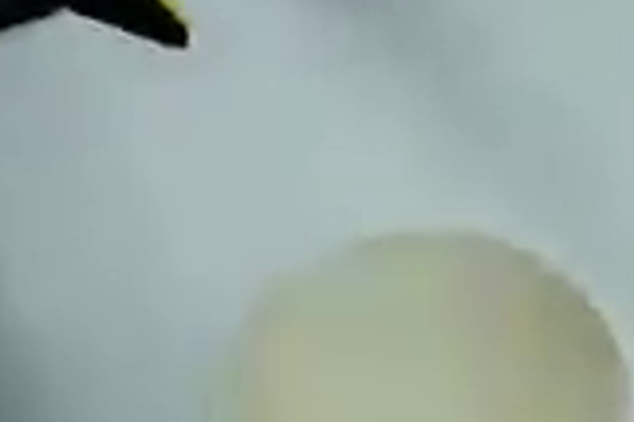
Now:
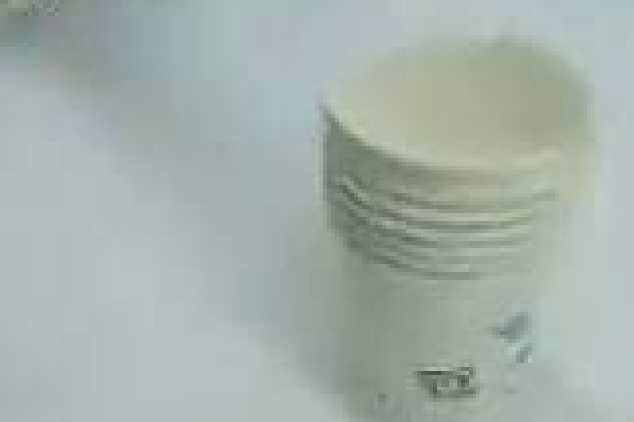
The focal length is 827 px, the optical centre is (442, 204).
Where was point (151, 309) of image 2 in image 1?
[343, 226]
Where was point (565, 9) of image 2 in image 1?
out of view
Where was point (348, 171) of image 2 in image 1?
moved
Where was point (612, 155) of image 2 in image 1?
out of view
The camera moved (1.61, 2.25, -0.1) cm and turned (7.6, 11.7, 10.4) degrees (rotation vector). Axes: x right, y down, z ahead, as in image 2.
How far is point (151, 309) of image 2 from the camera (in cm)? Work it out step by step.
Same point in image 1: (343, 226)
Lens distortion: too large to triangulate
Estimated depth ≈ 30.8 cm
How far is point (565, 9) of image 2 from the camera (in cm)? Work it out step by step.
Same point in image 1: out of view, so can't triangulate
Estimated depth ≈ 57.0 cm
